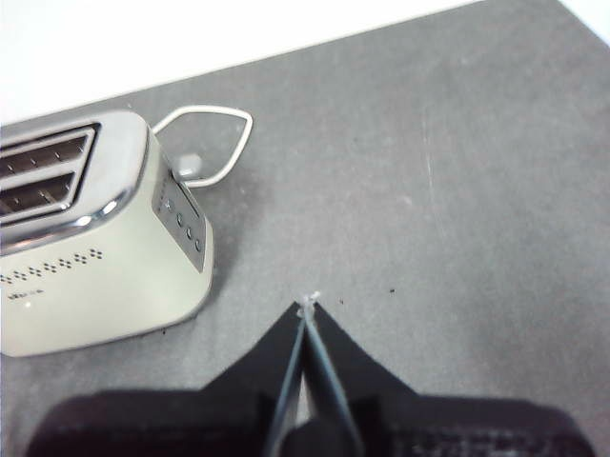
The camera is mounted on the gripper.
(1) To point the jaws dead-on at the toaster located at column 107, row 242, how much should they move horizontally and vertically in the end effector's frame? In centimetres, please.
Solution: 16.4 left, then 6.4 down
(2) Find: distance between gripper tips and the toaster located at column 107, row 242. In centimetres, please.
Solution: 26.8
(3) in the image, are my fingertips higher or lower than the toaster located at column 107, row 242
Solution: lower
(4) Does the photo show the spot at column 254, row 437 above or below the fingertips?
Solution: below
